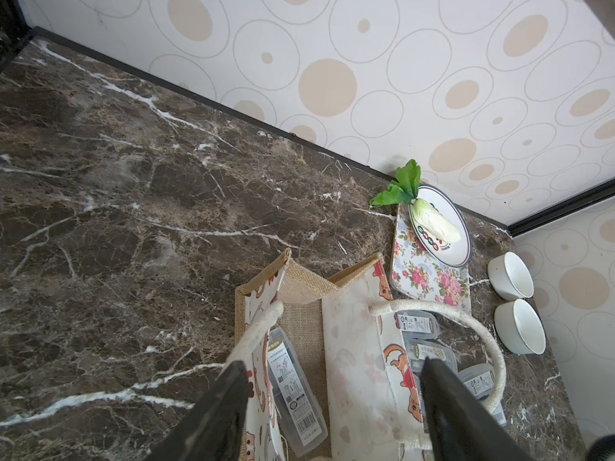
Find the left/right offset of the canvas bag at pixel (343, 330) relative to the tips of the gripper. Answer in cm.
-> right 1.3 cm
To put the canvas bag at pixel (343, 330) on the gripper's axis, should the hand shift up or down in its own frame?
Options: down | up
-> down
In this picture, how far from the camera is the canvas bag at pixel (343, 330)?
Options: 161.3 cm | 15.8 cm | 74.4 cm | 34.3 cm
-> 34.3 cm
